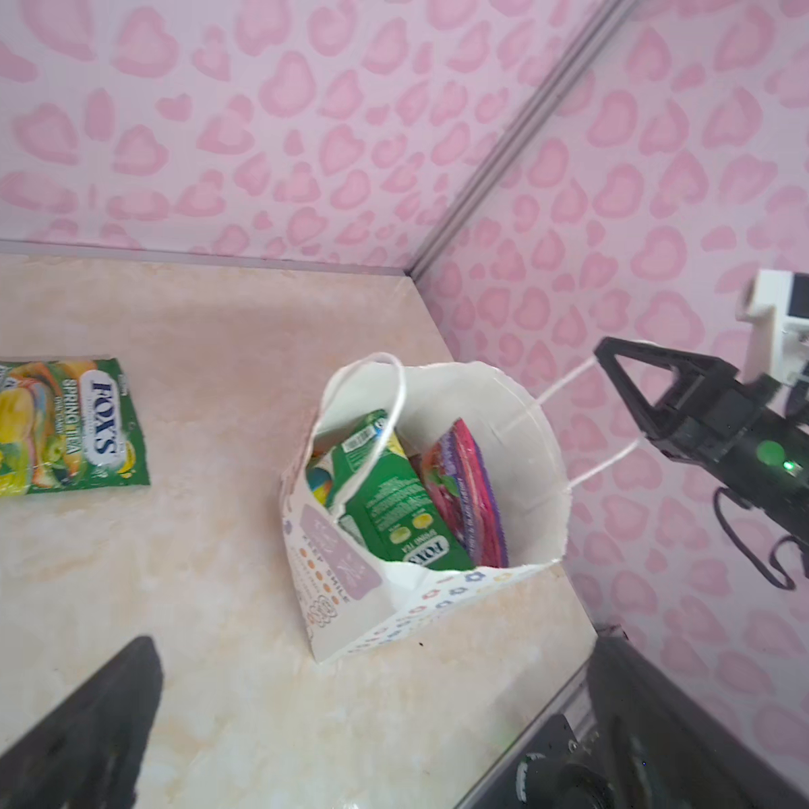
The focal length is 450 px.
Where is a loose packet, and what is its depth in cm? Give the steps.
Position in the image: (36, 430)
Edges: (31, 360), (41, 493)
Apparent size = √((41 - 31)² + (493 - 360)²) = 133 px
Actual size ≈ 12.3 cm
Distance from the camera = focal length × actual size / apparent size = 450 × 12.3 / 133 = 41.6 cm
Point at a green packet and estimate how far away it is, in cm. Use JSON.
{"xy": [387, 497], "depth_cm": 41.2}
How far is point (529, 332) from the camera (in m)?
0.82
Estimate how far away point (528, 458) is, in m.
0.40
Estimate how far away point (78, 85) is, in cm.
45.0
